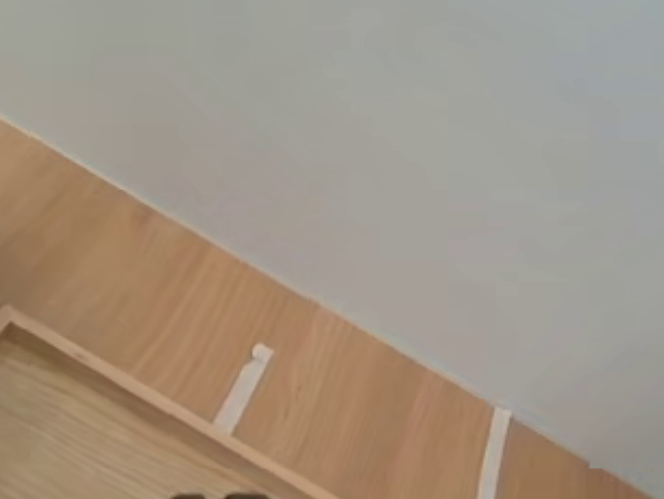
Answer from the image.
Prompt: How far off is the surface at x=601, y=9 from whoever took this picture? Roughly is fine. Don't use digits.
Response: Forty-one centimetres.

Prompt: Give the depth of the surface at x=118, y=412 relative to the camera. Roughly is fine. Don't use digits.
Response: Forty-three centimetres.

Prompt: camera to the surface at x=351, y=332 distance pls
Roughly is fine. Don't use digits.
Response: Fifty-six centimetres.

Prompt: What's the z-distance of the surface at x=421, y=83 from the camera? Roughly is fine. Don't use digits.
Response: Forty-six centimetres.

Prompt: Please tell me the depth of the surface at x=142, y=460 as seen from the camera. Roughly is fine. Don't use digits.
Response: Forty-two centimetres.

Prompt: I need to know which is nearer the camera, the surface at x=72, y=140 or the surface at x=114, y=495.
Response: The surface at x=114, y=495.

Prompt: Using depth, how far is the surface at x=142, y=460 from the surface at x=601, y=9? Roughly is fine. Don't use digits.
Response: Thirty-one centimetres.

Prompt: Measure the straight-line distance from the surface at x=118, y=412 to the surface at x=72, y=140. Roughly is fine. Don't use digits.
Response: Twenty centimetres.

